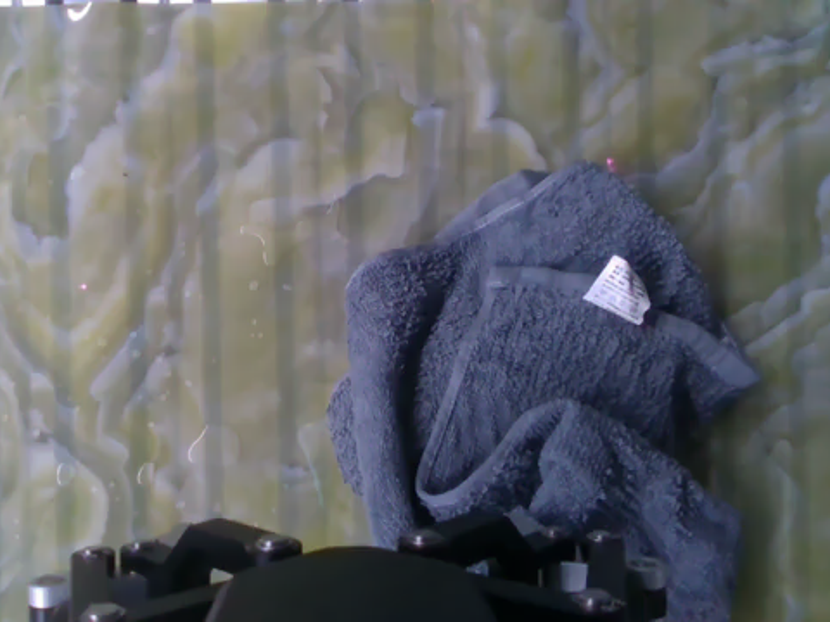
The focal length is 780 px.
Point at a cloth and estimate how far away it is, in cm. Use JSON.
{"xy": [521, 399], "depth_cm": 37.3}
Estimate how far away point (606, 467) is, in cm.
34.5
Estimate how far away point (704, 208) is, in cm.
42.9
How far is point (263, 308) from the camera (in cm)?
42.4
